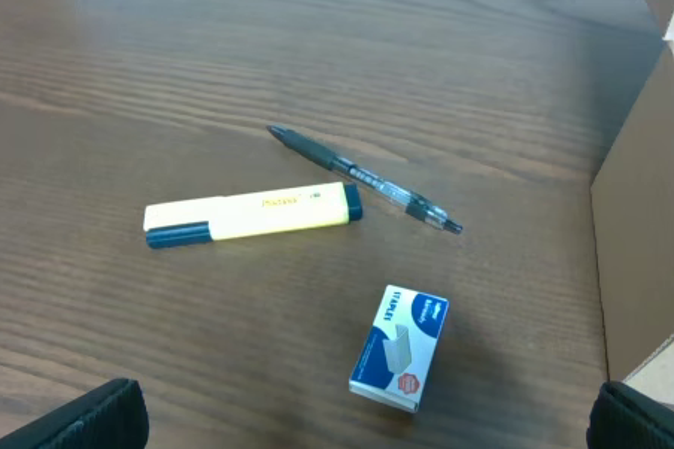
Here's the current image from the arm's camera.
How far apart are the fingertips and the pen at <418, 206> in centimetres? No need to be exact. Format: JSON
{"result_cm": 19}
How far apart are the fingertips and the highlighter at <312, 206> in centimetres? No need to be exact. Format: JSON
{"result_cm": 18}
